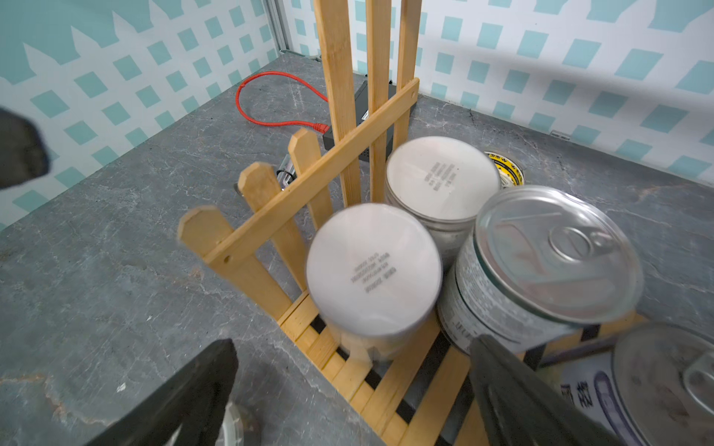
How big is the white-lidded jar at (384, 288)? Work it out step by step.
Actual size ≈ 8.4 cm
Endpoints: (322, 226), (420, 324)
Size in the image = √((420 − 322)² + (324 − 226)²) = 139 px
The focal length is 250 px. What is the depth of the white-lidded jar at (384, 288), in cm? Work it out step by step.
Depth = focal length × actual size ÷ size in the image = 250 × 8.4 ÷ 139 = 15.1 cm
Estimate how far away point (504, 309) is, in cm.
13.4
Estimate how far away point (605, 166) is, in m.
0.343
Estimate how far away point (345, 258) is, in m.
0.160
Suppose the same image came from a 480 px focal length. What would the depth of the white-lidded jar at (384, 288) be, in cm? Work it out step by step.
Depth = focal length × actual size ÷ size in the image = 480 × 8.4 ÷ 139 = 29.0 cm
